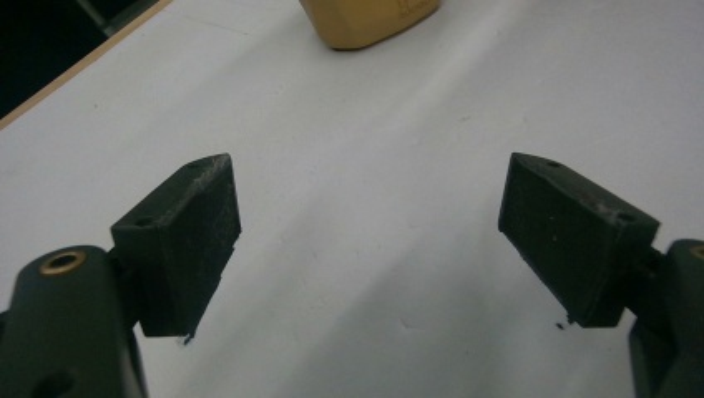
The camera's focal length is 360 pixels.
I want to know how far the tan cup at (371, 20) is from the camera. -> The camera is 19.1 centimeters from the tan cup at (371, 20).
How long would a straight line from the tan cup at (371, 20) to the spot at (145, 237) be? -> Just about 16.7 centimeters.
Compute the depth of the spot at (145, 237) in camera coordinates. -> Around 6.8 centimeters.
